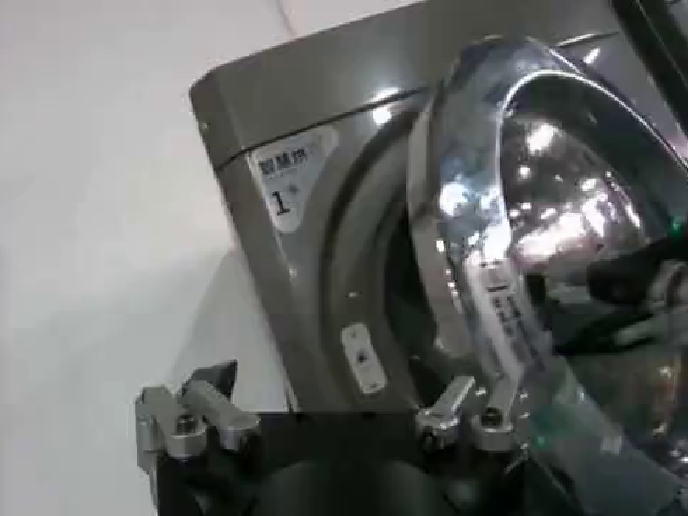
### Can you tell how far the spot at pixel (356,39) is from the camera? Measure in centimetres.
Roughly 63.9 cm.

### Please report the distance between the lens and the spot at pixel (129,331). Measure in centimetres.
Roughly 110.4 cm.

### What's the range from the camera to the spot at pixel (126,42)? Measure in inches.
Roughly 52.1 in.

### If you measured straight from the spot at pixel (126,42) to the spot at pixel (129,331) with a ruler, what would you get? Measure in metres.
Roughly 0.864 m.

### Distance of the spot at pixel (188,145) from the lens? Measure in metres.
Roughly 1.272 m.

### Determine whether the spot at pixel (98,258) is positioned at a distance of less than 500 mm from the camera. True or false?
False.

